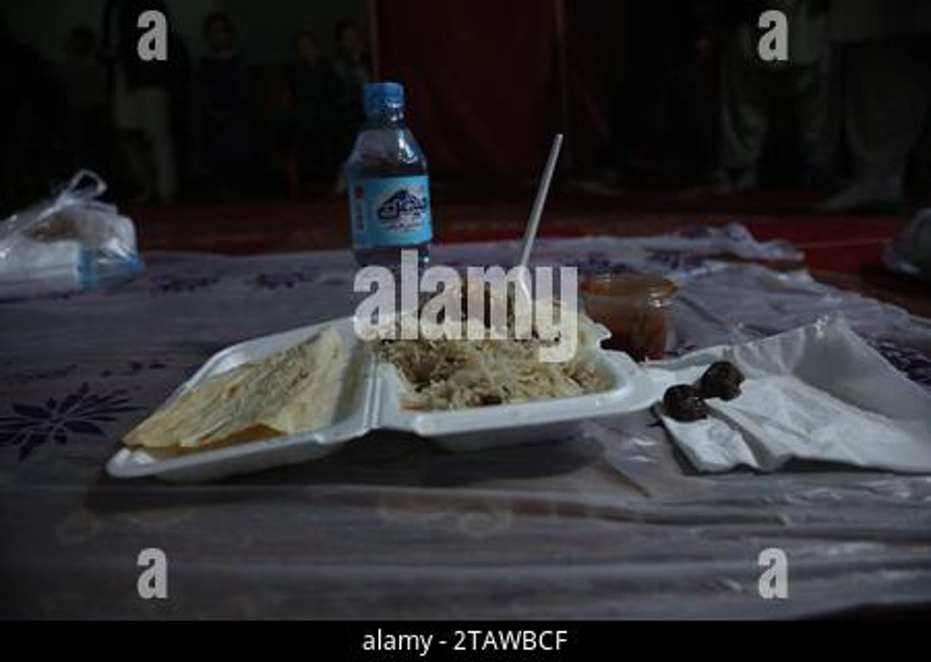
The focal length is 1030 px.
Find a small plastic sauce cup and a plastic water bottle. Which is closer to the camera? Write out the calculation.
Small plastic sauce cup: pixel (632, 311), depth ~ 87.0 cm
Plastic water bottle: pixel (387, 185), depth ~ 99.5 cm
Depths: 87.0 < 99.5
Answer: small plastic sauce cup
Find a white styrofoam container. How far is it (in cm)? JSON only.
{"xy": [385, 412], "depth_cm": 69.1}
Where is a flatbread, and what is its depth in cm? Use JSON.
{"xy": [253, 400], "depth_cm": 73.1}
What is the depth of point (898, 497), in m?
0.67
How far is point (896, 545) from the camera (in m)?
0.64
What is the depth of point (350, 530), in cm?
66.6
